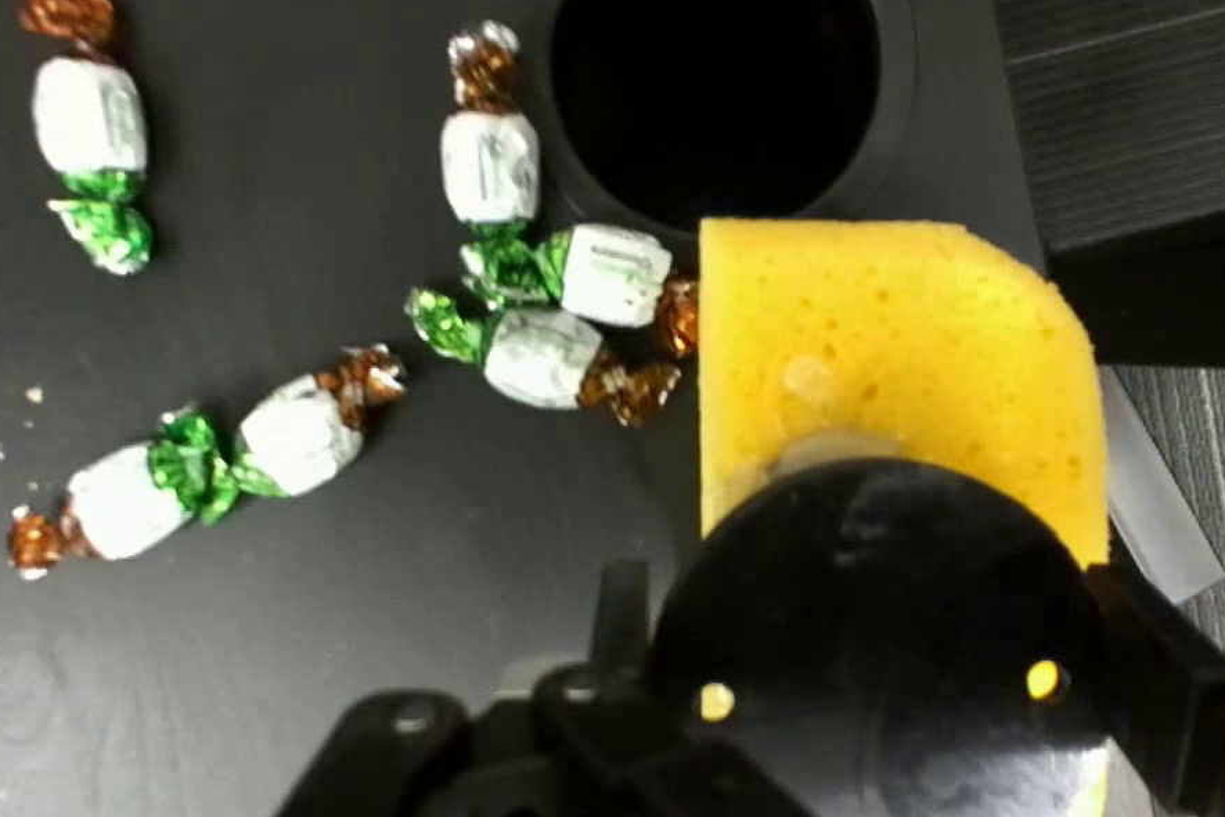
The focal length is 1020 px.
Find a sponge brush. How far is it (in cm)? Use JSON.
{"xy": [910, 344], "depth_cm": 16.6}
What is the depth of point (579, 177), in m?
0.23
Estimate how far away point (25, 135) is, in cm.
22.4
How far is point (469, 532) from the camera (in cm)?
24.1
